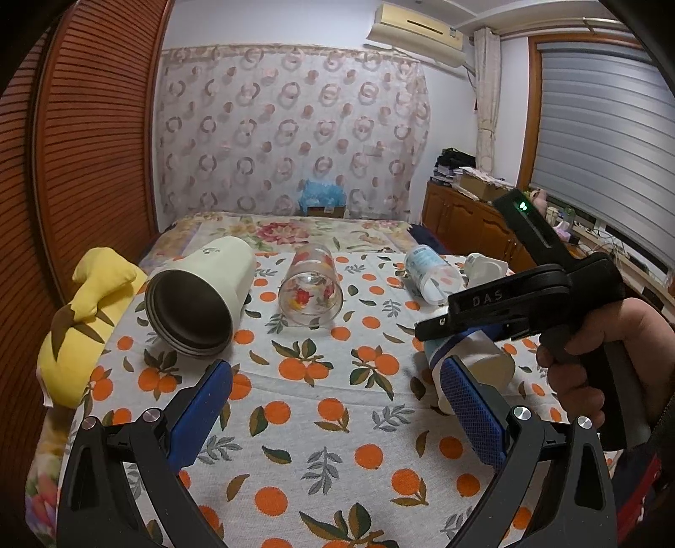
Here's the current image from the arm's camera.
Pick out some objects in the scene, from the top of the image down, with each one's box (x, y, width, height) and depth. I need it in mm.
- patterned curtain: [154, 45, 276, 175], 1684 mm
- blue plastic bag: [299, 181, 47, 34], 2046 mm
- wooden cabinet: [422, 182, 113, 90], 1780 mm
- cardboard box: [307, 206, 39, 13], 1992 mm
- clear plastic cup: [279, 244, 64, 83], 262 mm
- clear plastic bottle: [405, 245, 59, 61], 392 mm

